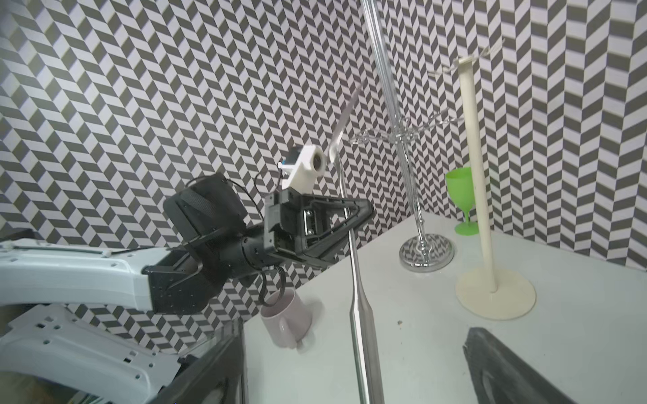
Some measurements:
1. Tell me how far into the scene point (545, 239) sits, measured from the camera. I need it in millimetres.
511
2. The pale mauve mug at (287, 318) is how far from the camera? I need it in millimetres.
505
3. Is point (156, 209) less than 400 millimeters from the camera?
no
